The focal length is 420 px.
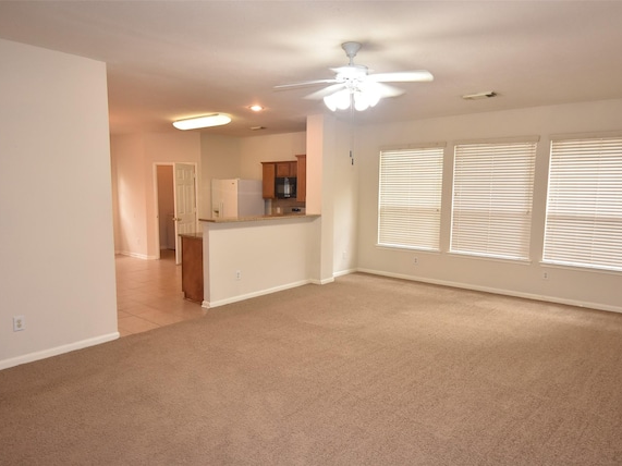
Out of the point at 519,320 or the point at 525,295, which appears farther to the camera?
the point at 525,295

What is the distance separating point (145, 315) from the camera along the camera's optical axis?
15.7 feet

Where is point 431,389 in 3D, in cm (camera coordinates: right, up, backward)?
(89, -115, -305)

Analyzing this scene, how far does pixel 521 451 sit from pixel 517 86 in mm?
3507

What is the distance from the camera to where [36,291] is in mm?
3423

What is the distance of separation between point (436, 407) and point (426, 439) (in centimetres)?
39

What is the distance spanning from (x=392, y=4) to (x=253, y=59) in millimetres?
1443

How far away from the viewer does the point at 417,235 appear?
6.64 meters

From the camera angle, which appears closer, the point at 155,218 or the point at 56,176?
the point at 56,176

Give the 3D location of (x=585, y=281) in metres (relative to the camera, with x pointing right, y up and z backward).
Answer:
(3.44, -0.61, -5.18)

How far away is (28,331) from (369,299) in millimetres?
3704

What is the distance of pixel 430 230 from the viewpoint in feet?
21.3

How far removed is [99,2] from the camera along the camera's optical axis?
8.22ft

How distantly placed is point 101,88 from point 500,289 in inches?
213

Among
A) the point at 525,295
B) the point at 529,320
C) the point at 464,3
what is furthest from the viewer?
the point at 525,295

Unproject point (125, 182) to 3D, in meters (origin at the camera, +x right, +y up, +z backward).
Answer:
(-3.81, 1.04, -8.60)

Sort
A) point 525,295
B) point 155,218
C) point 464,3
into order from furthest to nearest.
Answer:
1. point 155,218
2. point 525,295
3. point 464,3

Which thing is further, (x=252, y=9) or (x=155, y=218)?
(x=155, y=218)

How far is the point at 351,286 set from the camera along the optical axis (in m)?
6.21

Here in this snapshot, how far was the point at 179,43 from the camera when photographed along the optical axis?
315 centimetres

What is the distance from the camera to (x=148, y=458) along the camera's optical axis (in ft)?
7.36

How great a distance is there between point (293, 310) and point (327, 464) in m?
2.77

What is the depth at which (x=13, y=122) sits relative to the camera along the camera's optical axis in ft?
10.6
